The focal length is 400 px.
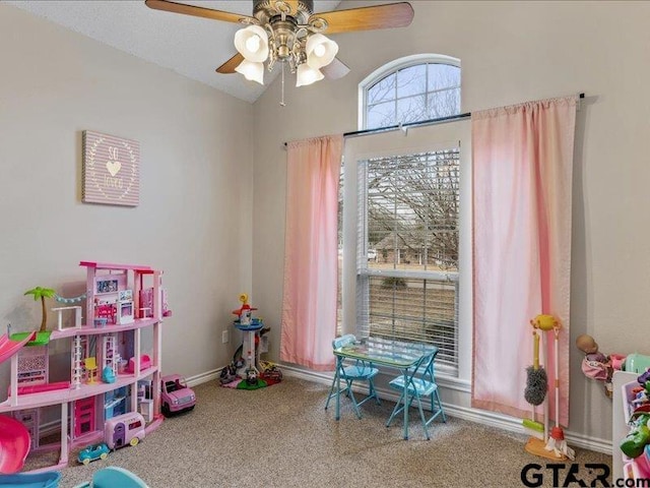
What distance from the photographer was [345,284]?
3463 mm

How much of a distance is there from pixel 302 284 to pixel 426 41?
7.33 feet

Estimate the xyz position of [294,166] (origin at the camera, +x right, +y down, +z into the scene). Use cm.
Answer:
(-29, -72, 369)

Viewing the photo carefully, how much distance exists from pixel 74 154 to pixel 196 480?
2.25m

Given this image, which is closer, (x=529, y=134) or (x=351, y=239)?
(x=529, y=134)

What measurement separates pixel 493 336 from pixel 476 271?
446 millimetres

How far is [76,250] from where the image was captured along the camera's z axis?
277 cm

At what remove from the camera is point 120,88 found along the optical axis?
3000mm

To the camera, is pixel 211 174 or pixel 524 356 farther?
pixel 211 174

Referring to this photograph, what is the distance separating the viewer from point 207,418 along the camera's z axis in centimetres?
288

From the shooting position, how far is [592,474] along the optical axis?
86.7 inches

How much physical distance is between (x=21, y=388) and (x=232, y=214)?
2.11m

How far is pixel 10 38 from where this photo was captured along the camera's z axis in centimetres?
245

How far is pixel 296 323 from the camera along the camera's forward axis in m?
3.65

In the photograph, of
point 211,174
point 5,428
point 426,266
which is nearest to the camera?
point 5,428

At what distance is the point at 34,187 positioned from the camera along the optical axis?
8.38ft

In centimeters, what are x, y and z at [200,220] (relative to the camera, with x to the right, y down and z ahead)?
(-113, -22, 360)

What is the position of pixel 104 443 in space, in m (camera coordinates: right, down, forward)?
(-1.35, 1.22, 2.43)

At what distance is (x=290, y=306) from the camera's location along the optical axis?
3.70 metres

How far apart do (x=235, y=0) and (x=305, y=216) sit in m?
1.77

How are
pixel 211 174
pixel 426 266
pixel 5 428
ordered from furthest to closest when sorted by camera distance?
pixel 211 174 → pixel 426 266 → pixel 5 428

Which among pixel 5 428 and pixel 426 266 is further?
pixel 426 266

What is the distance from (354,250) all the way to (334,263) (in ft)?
0.69
